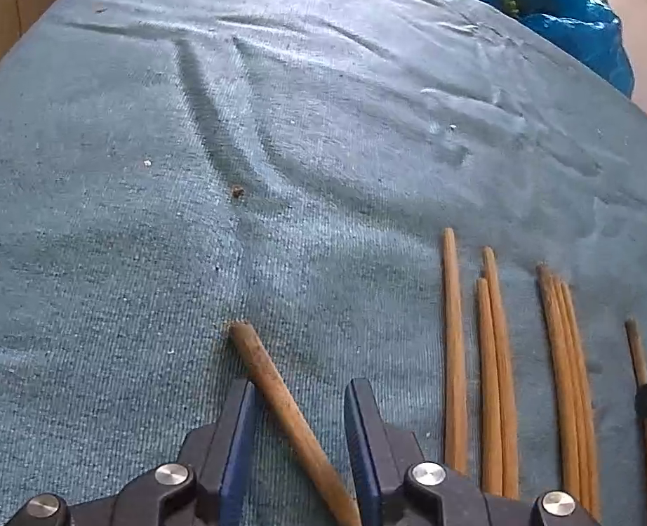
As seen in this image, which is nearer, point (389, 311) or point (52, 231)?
point (52, 231)

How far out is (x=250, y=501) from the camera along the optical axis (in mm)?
110

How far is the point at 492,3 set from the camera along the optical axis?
58.6cm

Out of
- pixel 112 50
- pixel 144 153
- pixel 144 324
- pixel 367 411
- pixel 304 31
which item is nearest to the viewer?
pixel 367 411

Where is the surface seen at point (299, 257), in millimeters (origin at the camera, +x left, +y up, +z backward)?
(9, 2, -153)

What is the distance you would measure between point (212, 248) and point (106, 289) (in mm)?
39

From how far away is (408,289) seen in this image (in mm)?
163

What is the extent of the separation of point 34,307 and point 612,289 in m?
0.284

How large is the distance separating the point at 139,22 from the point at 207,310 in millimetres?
164

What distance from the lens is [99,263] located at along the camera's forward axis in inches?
5.01

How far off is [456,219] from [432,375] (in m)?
0.076

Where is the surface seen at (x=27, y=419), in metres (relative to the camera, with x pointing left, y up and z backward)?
(0.086, -0.045, -0.097)

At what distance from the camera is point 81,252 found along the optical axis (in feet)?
0.414

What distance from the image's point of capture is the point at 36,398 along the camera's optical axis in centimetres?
10.1

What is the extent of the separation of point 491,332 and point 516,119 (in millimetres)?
168

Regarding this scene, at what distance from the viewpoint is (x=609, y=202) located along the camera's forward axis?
262mm

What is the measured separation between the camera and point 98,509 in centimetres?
6.4

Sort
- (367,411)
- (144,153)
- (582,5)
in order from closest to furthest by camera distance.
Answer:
(367,411) < (144,153) < (582,5)

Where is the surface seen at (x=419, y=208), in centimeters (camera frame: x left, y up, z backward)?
(-4.2, 2.4, -18.6)

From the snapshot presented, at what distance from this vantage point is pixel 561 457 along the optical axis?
15.3cm

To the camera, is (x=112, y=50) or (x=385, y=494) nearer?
(x=385, y=494)

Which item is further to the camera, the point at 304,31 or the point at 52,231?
the point at 304,31

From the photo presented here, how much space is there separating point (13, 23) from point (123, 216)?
1.246 m
